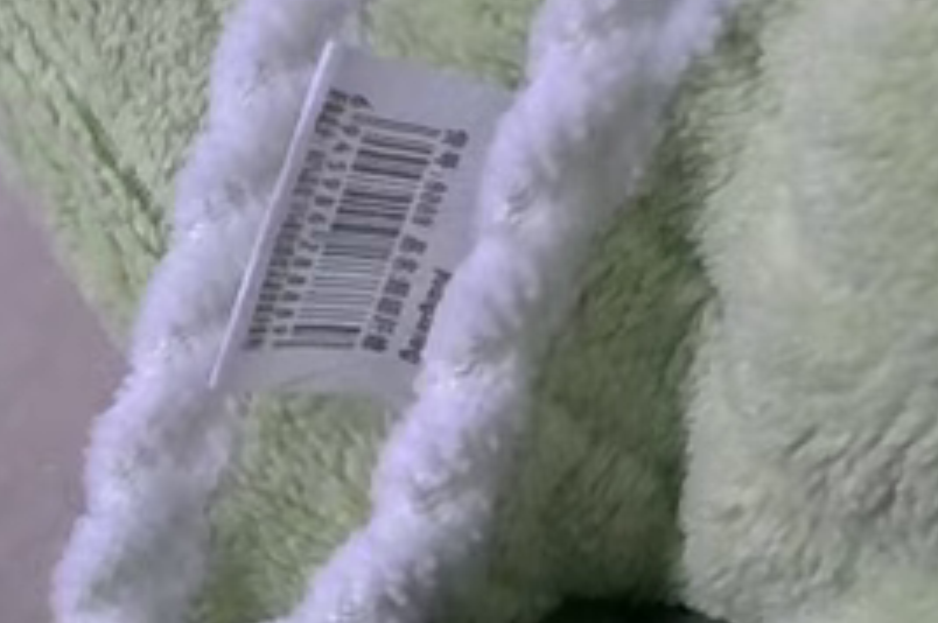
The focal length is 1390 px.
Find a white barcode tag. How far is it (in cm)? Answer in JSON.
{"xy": [348, 211], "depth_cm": 8.5}
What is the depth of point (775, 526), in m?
0.084
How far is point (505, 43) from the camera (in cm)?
8.5
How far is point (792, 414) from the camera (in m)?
0.081
